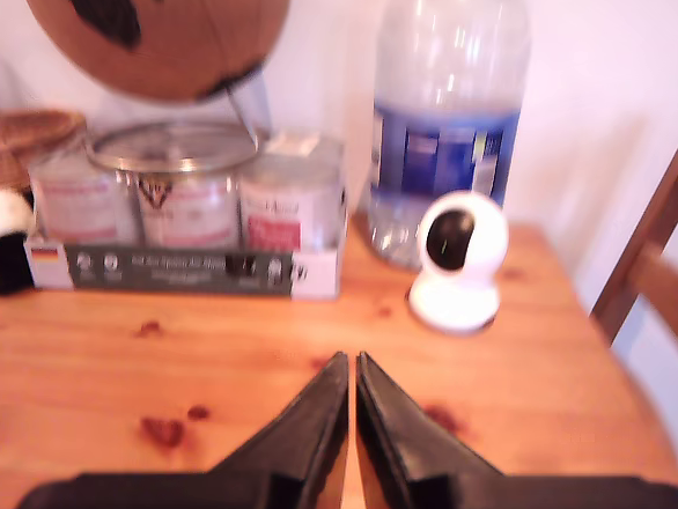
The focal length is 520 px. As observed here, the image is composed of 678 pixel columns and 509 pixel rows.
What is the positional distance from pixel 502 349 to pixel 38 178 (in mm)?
453

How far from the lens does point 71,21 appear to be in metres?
0.43

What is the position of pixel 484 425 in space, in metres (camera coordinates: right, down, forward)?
(0.106, 0.124, 0.381)

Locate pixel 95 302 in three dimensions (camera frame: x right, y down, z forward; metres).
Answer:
(-0.238, 0.047, 0.516)

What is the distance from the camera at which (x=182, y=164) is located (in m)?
0.51

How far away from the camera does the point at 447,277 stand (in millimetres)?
468

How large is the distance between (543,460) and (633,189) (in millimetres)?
472

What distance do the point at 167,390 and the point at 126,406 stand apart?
0.03 meters

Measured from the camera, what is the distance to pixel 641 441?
37.1cm

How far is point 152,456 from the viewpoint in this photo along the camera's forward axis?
1.140 feet

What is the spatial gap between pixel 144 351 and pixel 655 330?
2.141ft

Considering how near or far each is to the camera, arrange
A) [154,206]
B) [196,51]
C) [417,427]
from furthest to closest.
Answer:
[154,206], [196,51], [417,427]

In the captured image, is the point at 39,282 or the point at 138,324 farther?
the point at 39,282

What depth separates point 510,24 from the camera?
1.626ft

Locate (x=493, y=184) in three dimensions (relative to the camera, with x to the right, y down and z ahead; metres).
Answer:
(0.162, -0.074, 0.550)

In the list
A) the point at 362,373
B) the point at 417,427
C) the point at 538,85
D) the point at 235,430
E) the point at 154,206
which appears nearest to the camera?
the point at 417,427

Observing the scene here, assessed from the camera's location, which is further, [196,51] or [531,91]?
[531,91]

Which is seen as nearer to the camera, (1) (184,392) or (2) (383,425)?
(2) (383,425)

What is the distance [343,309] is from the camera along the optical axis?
1.696 ft

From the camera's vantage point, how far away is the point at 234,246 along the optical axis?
53.0 centimetres

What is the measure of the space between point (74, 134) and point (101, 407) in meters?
0.39

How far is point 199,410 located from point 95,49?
1.020 ft

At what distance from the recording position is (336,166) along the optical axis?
1.776 ft
